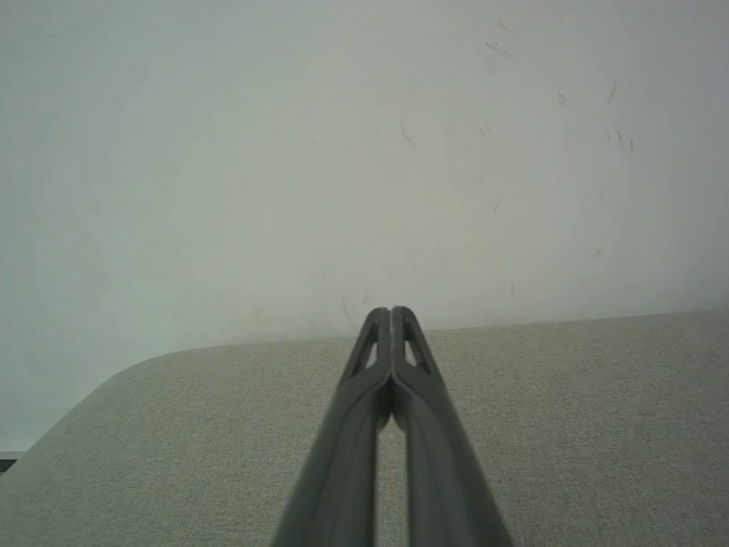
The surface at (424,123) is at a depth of 46.6 centimetres.
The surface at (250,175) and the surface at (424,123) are 24.3 centimetres apart.
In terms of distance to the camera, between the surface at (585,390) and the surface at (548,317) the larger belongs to the surface at (548,317).
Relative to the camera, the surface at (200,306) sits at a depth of 63.1 centimetres.
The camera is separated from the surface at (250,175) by 51.9 centimetres.
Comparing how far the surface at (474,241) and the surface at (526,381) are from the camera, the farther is the surface at (474,241).
